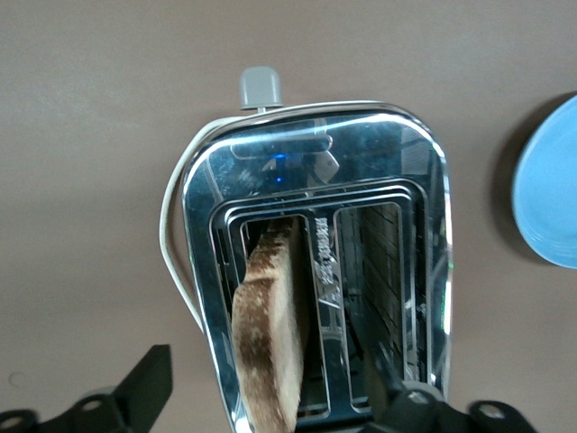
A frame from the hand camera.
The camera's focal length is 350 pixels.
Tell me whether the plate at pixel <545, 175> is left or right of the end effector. Right!
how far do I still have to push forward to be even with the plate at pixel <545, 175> About 0.216 m along the axis.
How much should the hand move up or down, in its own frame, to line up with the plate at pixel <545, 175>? Go 0.092 m up.
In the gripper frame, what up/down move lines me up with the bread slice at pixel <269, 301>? You'd move 0.022 m up.
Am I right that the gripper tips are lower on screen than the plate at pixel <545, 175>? Yes.
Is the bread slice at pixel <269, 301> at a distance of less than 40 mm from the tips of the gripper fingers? yes
